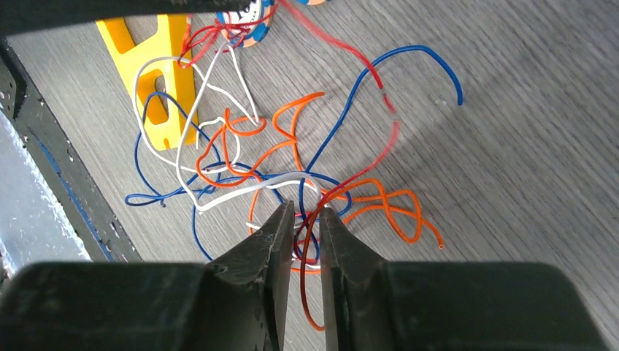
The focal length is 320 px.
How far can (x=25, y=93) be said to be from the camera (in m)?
0.37

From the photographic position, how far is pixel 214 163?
21.9 centimetres

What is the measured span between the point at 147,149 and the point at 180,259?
10.1 centimetres

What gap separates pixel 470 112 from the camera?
129 millimetres

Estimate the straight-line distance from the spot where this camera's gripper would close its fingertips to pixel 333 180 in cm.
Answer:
3.0

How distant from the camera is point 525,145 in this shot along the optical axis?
0.399 feet

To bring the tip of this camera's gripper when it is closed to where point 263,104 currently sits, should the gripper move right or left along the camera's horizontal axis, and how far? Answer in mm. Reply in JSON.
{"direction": "left", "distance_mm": 25}

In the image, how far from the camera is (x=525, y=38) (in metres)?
0.11

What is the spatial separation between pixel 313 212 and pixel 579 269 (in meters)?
0.12

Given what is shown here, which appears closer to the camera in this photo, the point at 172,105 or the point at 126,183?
the point at 172,105

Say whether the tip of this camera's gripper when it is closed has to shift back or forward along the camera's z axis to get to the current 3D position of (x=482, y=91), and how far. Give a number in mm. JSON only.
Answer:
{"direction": "back", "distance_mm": 25}

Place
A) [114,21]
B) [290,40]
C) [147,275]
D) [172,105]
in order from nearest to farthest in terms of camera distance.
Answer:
[147,275]
[290,40]
[172,105]
[114,21]

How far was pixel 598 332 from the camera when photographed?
0.101 feet

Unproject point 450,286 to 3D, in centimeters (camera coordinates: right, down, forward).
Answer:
(1.5, 1.2, 3.3)

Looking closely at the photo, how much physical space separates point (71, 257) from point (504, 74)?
52.8 centimetres

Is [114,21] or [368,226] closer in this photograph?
[368,226]

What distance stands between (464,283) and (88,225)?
0.43m

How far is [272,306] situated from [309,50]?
12.4 centimetres

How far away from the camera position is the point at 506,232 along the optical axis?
0.13 metres

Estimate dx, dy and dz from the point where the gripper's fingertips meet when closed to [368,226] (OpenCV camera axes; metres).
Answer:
(0.034, 0.010, 0.019)

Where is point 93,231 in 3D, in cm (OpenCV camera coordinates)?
(-25.5, 6.4, 36.5)

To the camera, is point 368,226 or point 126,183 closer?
point 368,226

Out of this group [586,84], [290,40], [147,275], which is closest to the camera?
[147,275]

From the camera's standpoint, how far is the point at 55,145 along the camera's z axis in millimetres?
362

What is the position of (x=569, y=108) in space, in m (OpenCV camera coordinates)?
(0.092, -0.024, 0.111)

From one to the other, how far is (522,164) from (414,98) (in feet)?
0.17

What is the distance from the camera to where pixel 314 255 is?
0.636 feet
